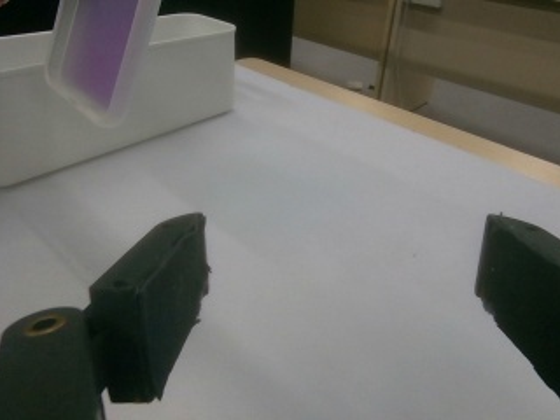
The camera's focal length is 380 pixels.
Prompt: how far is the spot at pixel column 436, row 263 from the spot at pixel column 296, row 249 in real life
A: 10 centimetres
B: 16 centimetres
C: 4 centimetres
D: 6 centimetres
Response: A: 10 centimetres

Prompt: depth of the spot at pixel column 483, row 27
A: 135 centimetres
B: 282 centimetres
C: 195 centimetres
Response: A: 135 centimetres

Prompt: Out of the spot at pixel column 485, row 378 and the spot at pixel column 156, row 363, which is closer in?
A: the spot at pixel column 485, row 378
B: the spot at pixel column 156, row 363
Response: B: the spot at pixel column 156, row 363

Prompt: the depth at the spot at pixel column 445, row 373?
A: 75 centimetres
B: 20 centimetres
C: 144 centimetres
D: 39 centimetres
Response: B: 20 centimetres

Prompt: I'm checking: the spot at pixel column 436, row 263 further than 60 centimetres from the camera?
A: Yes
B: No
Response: B: No

